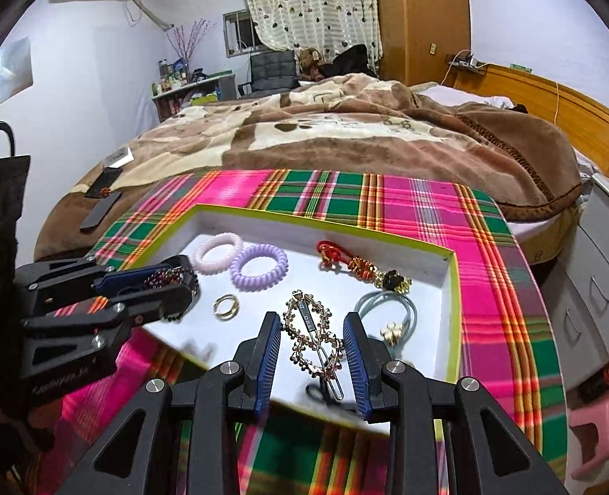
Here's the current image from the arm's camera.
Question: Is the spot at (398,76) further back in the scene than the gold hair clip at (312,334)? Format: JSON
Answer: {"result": true}

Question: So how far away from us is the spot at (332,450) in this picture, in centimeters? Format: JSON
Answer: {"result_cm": 11.5}

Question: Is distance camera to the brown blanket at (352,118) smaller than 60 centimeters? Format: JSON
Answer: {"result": false}

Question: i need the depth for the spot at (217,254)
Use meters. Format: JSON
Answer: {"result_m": 0.254}

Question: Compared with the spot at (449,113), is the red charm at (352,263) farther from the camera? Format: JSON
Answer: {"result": false}

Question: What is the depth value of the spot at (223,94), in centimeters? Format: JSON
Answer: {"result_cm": 193.0}

